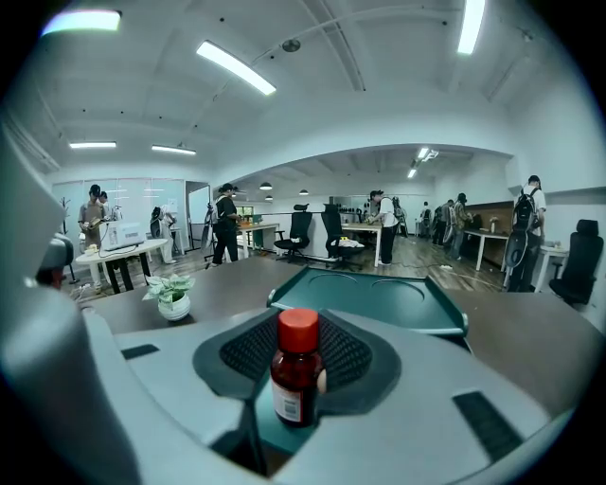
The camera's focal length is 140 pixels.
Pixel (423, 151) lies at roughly 2.61 m from the camera.
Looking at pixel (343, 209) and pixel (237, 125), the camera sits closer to pixel (237, 125).
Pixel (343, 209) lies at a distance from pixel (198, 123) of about 5.27 m.
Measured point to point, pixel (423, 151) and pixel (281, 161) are 3.60 m apart.
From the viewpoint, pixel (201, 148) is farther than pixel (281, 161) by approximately 0.97 m.
